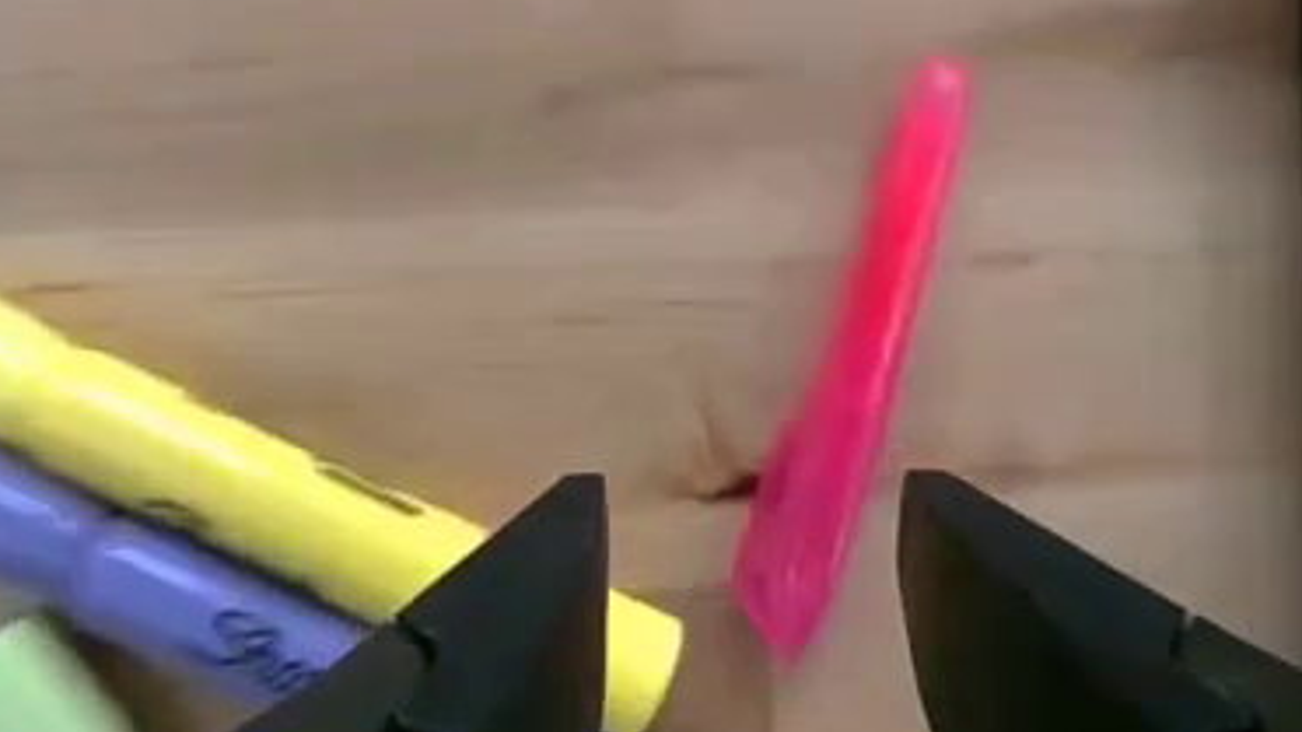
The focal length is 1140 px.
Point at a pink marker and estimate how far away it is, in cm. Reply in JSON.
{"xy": [845, 380], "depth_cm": 17.3}
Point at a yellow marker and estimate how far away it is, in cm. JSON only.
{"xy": [218, 481], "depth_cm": 15.3}
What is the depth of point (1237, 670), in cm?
6.7
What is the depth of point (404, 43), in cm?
17.0
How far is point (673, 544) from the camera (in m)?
0.177
